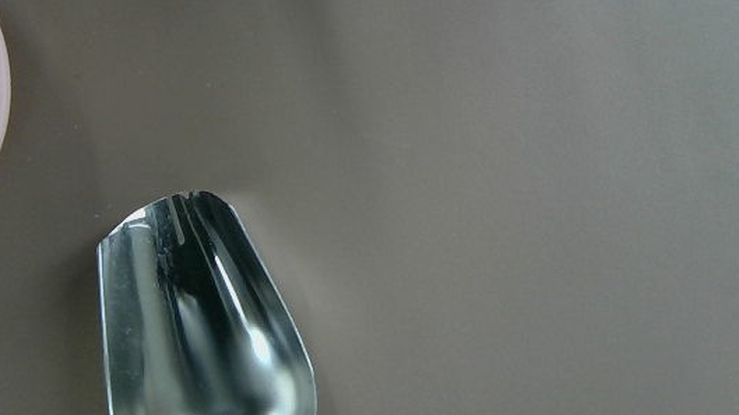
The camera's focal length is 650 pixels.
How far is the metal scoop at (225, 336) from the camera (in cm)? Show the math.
True span ≈ 9.4 cm
Edge pixels: (103, 343), (297, 332)
Span in pixels = √((297 - 103)² + (343 - 332)²) = 194 px
Distance = focal length × true span / span in pixels = 650 × 9.4 / 194 = 31.5 cm
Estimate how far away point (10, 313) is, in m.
0.337
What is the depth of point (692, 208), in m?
0.336
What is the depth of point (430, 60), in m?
0.333
